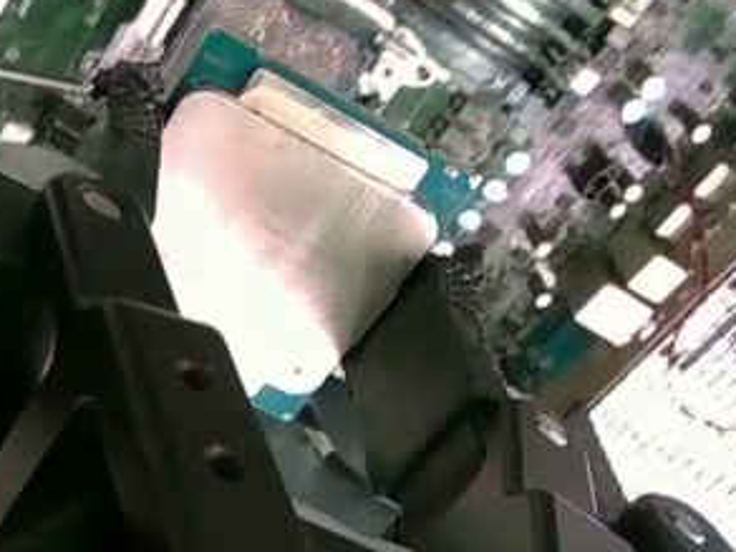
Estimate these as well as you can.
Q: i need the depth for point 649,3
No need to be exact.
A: Point 649,3 appears at a camera distance of 34 cm.
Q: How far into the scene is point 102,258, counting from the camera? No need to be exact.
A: The camera is separated from point 102,258 by 10 cm.
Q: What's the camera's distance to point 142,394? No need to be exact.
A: In camera coordinates, point 142,394 has a depth of 8 cm.
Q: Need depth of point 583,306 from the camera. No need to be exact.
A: The camera sees point 583,306 at a depth of 36 cm.
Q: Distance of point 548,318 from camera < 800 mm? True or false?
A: true
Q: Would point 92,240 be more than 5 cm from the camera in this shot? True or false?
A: true
